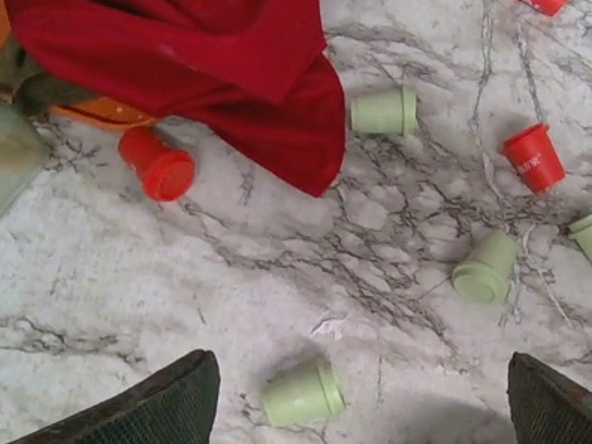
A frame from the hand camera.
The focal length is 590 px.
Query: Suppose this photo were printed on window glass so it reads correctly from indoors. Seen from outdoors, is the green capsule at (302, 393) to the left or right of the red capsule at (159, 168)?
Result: Left.
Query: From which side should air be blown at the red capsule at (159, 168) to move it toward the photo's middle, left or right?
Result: Left.
